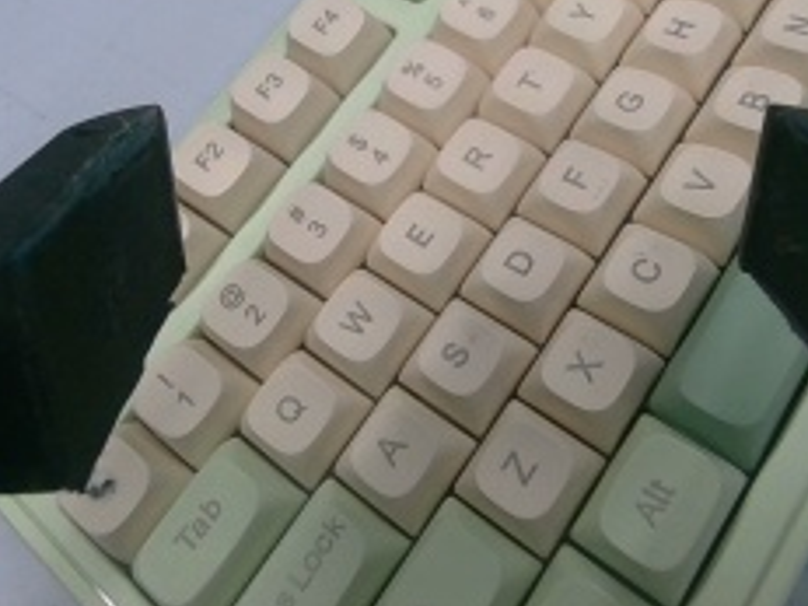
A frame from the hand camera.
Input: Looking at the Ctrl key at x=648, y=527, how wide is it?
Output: 0.017 m.
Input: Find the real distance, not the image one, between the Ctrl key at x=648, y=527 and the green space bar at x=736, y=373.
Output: 0.027 m.
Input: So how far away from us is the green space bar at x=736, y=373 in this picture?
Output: 0.115 m.
